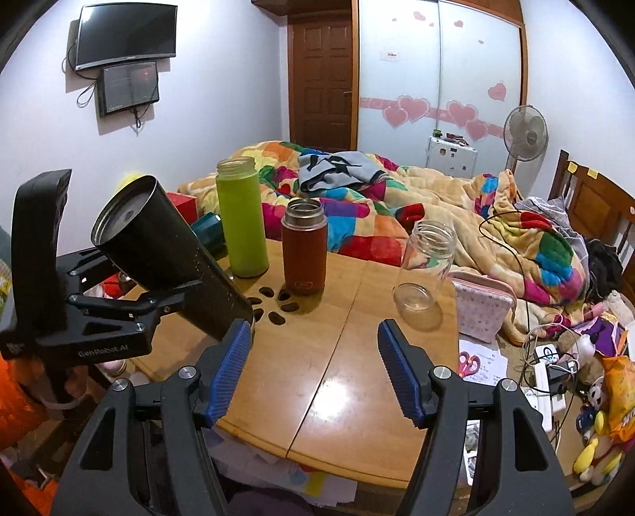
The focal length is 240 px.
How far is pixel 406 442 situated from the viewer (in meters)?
0.183

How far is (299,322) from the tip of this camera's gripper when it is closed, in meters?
0.191

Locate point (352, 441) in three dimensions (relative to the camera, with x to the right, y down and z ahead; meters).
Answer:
(0.039, 0.171, 0.190)

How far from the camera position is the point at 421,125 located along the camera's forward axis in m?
1.733

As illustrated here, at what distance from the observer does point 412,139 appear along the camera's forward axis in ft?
6.031

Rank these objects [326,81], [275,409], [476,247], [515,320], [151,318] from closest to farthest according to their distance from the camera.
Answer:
[151,318] → [275,409] → [515,320] → [476,247] → [326,81]

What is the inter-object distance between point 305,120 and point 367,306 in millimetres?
2901

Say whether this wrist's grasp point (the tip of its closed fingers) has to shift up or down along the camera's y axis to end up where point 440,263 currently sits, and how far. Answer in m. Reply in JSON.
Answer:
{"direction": "up", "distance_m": 0.037}

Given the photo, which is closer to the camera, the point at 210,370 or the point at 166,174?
the point at 210,370

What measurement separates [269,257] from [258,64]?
8.321 feet

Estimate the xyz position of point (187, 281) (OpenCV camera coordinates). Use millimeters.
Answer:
(-92, 13, 164)

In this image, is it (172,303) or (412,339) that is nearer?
(172,303)

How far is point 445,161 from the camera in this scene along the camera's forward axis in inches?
57.25

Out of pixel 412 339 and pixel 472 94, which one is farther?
pixel 472 94

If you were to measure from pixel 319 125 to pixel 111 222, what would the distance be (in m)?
2.966

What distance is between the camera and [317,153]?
1.139 metres

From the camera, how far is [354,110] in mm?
1839

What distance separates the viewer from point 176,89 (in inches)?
45.86

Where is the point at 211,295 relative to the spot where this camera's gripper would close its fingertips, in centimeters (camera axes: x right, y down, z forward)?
(-8.4, -1.0, 6.1)

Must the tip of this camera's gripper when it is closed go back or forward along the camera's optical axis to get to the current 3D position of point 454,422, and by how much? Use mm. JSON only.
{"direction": "back", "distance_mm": 77}

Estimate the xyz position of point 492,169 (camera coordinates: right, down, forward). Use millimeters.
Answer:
(1619, -845, 1644)

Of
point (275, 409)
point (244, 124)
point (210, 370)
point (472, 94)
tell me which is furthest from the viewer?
point (244, 124)

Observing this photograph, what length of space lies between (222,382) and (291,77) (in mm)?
3162

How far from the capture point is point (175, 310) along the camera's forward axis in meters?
0.147

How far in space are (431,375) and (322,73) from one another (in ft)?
10.018

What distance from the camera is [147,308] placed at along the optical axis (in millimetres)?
129

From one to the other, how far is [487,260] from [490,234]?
174 mm
